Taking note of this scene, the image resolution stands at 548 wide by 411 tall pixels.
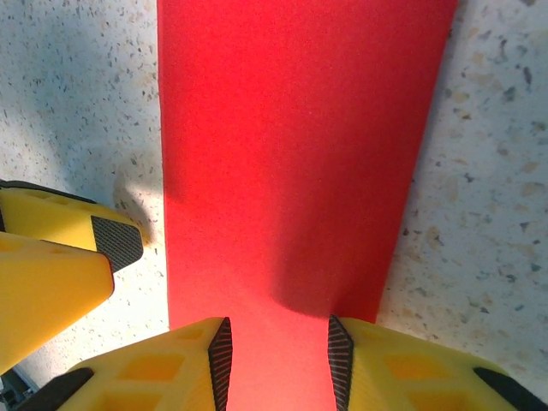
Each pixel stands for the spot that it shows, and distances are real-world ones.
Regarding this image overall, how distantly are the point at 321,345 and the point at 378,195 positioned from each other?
0.184 feet

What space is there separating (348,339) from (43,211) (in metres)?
0.140

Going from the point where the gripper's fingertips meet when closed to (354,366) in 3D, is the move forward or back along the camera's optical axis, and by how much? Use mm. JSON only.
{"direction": "back", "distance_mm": 26}

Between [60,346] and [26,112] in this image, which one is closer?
[26,112]

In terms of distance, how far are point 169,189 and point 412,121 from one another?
9.7 centimetres

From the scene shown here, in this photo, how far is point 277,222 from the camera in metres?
0.108

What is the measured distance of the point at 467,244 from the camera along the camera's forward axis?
0.078 meters

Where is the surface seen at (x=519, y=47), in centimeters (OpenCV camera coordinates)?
(4.7, -3.1, 6.4)

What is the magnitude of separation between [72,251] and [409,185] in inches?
3.89

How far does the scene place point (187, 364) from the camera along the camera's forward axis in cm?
6.4

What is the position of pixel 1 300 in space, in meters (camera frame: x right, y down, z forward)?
(-0.071, 0.024, 0.086)

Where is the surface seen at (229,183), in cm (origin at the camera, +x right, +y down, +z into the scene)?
(-1.6, -0.9, 11.6)

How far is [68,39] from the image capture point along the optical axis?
15.5 centimetres

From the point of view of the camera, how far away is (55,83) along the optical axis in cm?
17.3

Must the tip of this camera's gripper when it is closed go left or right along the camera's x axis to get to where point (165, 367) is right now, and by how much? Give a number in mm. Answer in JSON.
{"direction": "left", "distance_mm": 24}

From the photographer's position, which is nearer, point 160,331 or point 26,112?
point 160,331

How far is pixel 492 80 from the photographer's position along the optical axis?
6.7 cm

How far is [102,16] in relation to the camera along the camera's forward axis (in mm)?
136

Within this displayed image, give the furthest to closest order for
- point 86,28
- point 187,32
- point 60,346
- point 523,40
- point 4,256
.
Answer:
point 60,346
point 86,28
point 187,32
point 4,256
point 523,40

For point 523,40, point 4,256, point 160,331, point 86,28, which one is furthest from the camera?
point 160,331

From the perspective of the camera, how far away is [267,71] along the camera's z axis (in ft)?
0.316

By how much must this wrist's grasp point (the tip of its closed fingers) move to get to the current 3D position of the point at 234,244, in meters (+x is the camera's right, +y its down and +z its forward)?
(-0.016, -0.022, 0.029)

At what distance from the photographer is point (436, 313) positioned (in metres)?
0.087

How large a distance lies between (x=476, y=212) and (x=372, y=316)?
4.1 centimetres

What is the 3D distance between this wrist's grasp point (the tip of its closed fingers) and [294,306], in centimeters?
2.1

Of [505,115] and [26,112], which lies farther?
[26,112]
